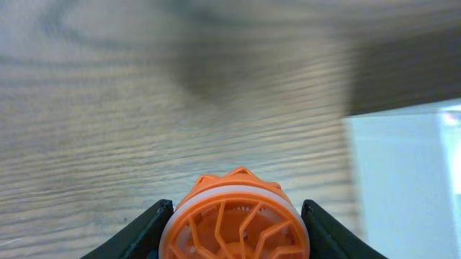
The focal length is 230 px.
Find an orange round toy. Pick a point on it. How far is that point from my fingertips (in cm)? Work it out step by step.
Where the fingertips would meet: pixel (230, 212), depth ≈ 9.5 cm
Orange round toy: pixel (235, 220), depth ≈ 7.8 cm
Forward = object depth − fingertip depth = 7.8 − 9.5 = -1.7 cm
Right of the fingertips ≈ 0.2 cm
Down from the fingertips ≈ -0.4 cm
Distance = √(forward² + right² + down²) = √((-1.7)² + 0.2² + (-0.4)²) = 1.8 cm
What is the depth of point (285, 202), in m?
0.08
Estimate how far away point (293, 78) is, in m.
0.22
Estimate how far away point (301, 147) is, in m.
0.22
